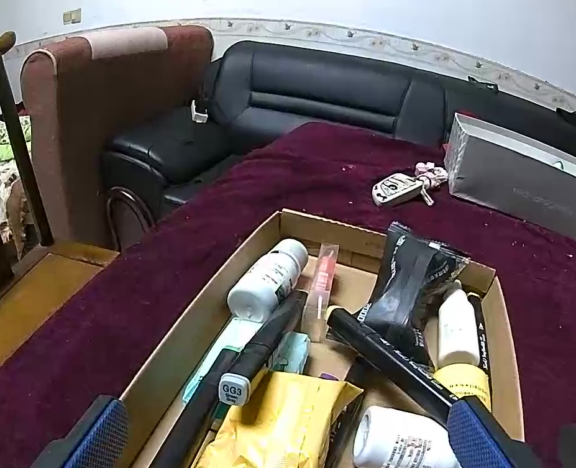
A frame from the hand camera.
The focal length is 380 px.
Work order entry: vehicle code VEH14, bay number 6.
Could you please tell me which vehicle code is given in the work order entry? The vehicle code is VEH14.
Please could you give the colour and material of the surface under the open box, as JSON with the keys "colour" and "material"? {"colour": "dark maroon", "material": "cloth"}
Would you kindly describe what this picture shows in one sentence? An open cardboard box filled with bottles, packets and black pen-like items sits on a dark maroon cloth, with a silver box and a black sofa behind it.
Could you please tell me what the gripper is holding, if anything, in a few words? Nothing; it appears empty.
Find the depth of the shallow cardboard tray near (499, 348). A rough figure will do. About 233mm from the camera.
